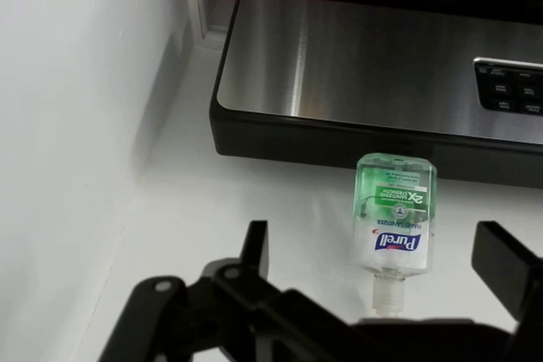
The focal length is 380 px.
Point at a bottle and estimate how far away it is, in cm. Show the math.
Pixel: (395, 214)
Edges: (352, 233), (432, 238)
Apparent size = sqrt((432 - 352)^2 + (238 - 233)^2) = 80 px
True size ≈ 7.0 cm
Distance = focal length * true size / apparent size = 380 * 7.0 / 80 = 33.2 cm
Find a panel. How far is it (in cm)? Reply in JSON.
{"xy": [381, 79], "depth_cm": 36.8}
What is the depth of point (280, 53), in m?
0.372
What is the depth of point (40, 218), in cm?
25.1
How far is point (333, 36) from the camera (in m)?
0.388
